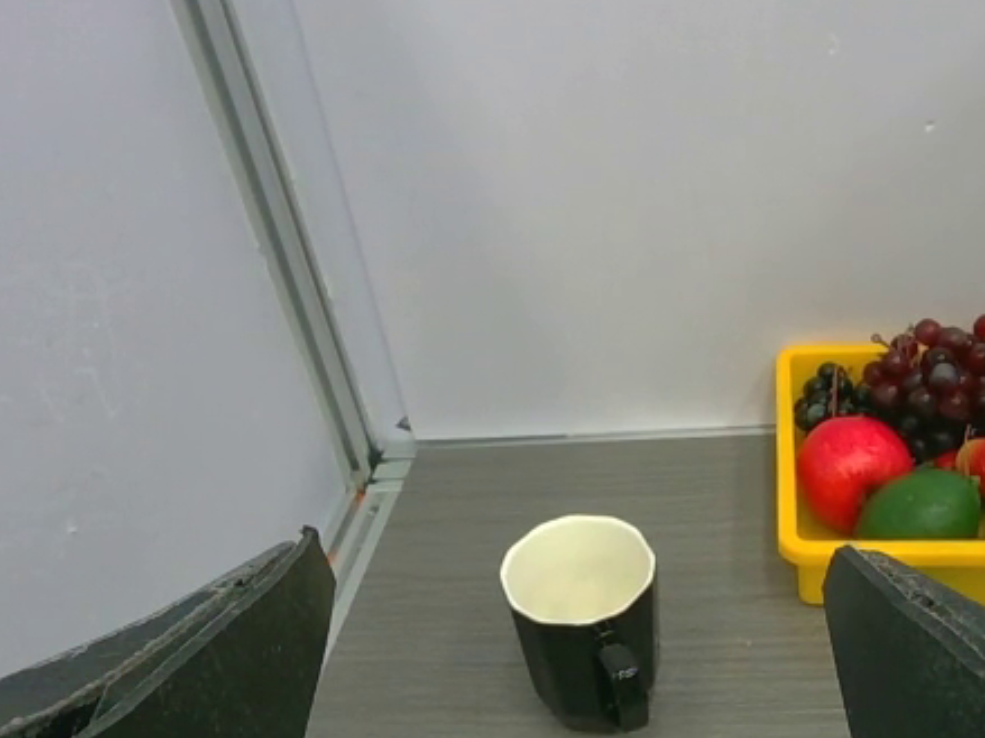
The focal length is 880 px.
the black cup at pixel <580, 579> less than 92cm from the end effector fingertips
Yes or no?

Yes.

